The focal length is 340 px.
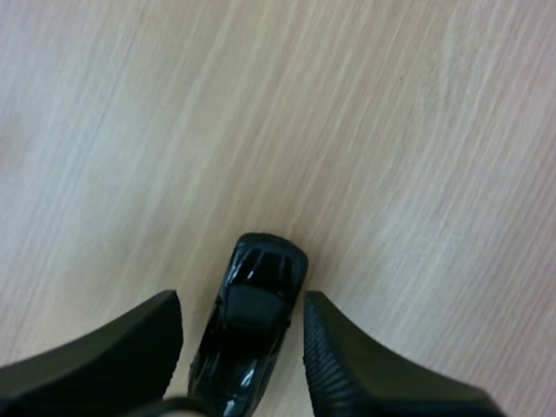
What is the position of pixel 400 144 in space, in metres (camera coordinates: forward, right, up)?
(0.127, 0.045, 0.025)

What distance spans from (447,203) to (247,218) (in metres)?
0.077

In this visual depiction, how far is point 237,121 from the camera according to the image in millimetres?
126

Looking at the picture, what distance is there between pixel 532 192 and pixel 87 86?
0.174 metres

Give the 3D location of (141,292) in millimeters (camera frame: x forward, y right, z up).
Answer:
(133, -55, -32)

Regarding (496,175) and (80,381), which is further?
(496,175)

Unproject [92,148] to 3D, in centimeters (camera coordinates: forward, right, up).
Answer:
(12.8, -7.2, 2.4)

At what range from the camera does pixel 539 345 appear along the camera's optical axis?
5.25 inches

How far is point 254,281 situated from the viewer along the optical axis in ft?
0.381

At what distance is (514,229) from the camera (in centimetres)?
12.9

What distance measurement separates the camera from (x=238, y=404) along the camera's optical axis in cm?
11.5

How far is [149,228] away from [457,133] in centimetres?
12.3

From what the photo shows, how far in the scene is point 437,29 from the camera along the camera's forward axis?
0.123 metres

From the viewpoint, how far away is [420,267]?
5.15 inches

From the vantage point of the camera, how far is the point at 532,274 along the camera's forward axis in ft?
0.429

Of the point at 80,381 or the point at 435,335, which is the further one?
the point at 435,335

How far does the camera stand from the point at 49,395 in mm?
63

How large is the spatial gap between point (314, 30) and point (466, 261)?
10.5 centimetres

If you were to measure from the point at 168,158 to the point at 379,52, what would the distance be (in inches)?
3.46

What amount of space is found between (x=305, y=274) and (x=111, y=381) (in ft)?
0.217
